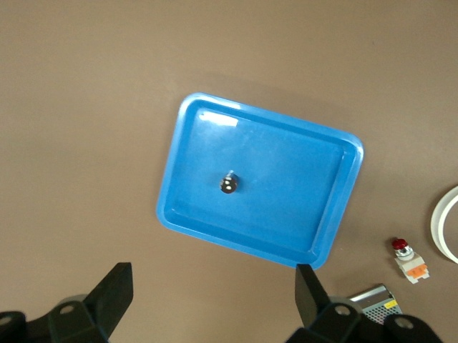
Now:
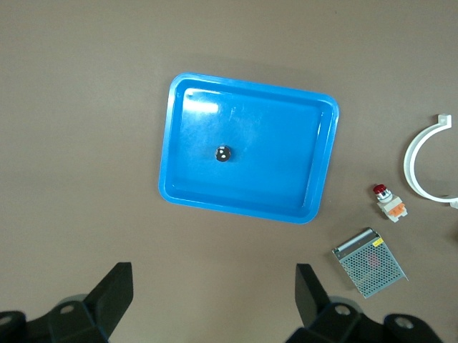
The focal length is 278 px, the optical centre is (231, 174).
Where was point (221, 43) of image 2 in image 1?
[242, 64]
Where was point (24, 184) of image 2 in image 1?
[21, 186]
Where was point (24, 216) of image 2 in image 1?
[17, 219]
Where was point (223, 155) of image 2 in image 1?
[229, 186]
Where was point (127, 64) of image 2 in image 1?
[140, 76]
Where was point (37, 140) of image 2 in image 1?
[39, 143]
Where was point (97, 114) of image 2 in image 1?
[103, 124]
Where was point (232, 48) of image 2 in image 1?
[253, 70]
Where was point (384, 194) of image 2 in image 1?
[404, 251]
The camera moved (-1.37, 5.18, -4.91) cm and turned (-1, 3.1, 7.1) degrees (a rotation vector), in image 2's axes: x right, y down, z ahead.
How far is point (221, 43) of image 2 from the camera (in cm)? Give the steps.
Match in image 1: (242, 64)
Lens distortion: small
Corrected for the turn = (242, 64) rotated by (1, -3.1, -7.1) degrees = (213, 59)
Disparity in y = 59 - 43 = 16 px
Pixels from centre = 59 - 174 = -115 px
Depth = (focal length × move down - pixels from centre × move ahead) / disparity = (278 × 5.18 - (-115) × (-4.91)) / 16 = (1440.04 - 564.65) / 16 = 875.39 / 16 = 54.7 cm
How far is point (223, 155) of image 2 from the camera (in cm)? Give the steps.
Match in image 1: (229, 186)
Lens distortion: small
Corrected for the turn = (229, 186) rotated by (1, -3.1, -7.1) degrees = (215, 182)
Disparity in y = 182 - 155 = 27 px
Pixels from centre = 182 - 174 = 8 px
Depth = (focal length × move down - pixels from centre × move ahead) / disparity = (278 × 5.18 - 8 × (-4.91)) / 27 = (1440.04 - (-39.28)) / 27 = 1479.32 / 27 = 54.8 cm
